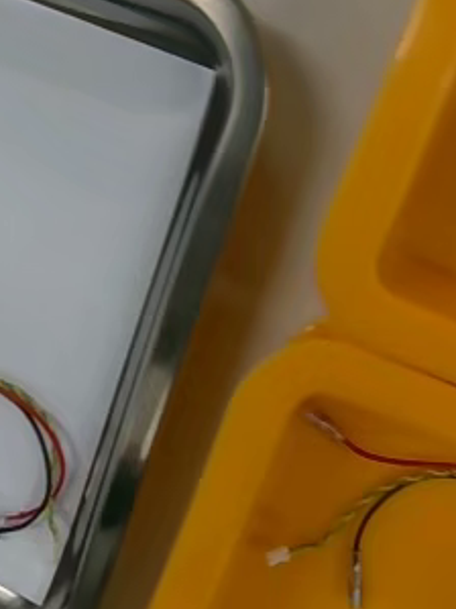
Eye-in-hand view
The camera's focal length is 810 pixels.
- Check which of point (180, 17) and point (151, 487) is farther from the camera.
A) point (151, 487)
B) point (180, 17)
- A
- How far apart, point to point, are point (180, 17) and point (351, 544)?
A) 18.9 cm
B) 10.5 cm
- A
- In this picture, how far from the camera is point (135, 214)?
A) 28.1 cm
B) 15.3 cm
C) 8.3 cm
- A
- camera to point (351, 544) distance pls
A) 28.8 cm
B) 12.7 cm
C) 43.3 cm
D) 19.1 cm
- A
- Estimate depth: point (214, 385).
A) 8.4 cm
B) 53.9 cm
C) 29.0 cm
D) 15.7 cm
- C
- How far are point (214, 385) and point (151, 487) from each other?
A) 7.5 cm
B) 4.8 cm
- B
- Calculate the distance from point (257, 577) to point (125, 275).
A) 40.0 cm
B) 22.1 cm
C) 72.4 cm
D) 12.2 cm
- D
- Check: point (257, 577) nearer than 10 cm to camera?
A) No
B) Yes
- A
